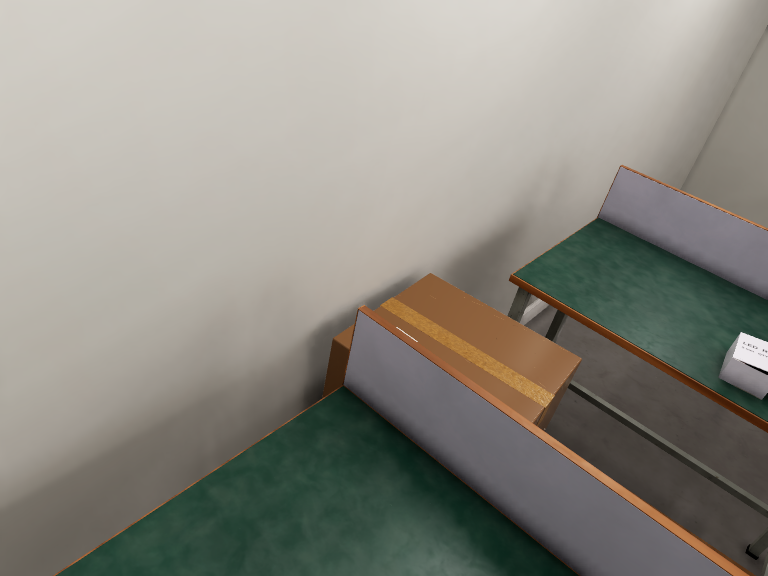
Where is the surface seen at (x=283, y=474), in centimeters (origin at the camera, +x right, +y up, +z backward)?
(-15.0, -27.8, -88.0)

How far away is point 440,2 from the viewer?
103.7cm

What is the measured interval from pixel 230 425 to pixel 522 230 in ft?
3.901

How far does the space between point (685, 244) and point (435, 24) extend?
3.465 feet

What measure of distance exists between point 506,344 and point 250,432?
1.961ft

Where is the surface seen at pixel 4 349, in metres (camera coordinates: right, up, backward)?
(-0.473, -0.077, -0.735)

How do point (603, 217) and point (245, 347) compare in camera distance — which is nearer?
point (245, 347)

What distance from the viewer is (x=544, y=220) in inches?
82.72

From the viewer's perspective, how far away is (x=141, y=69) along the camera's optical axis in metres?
0.685

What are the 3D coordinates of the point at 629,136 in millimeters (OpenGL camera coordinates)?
(991, 612, -2381)

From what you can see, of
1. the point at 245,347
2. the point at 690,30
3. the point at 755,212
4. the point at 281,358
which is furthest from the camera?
the point at 755,212

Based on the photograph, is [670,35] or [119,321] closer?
[119,321]

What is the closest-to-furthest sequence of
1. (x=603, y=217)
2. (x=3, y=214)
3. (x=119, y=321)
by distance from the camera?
(x=3, y=214)
(x=119, y=321)
(x=603, y=217)

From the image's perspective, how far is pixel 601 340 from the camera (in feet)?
8.528

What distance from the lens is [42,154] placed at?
64.8cm

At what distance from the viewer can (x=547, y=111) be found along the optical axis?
163.2 cm

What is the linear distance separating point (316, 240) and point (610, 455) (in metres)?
1.477

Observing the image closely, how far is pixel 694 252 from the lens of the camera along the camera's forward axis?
1.681 metres

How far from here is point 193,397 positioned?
1076 mm

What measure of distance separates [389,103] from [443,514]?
0.705 metres

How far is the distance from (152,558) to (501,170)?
124.1cm

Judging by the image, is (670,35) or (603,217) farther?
(670,35)

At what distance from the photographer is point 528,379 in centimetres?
123.1
